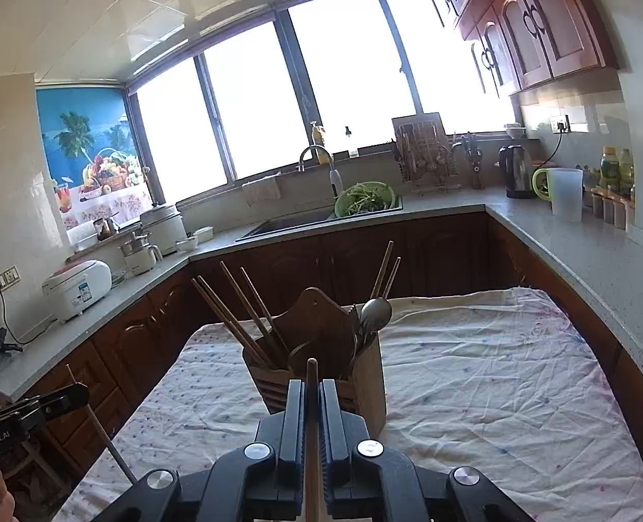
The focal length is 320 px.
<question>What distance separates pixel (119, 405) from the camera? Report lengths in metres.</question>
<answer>0.956m.</answer>
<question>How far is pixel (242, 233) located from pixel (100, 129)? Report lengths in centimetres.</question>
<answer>141.2cm.</answer>
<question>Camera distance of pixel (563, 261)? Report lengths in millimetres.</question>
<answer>535mm.</answer>
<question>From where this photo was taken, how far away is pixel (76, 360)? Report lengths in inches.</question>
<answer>32.4in.</answer>
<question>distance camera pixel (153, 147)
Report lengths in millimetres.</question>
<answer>2181mm.</answer>
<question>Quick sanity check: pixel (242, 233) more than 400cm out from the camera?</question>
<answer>No.</answer>
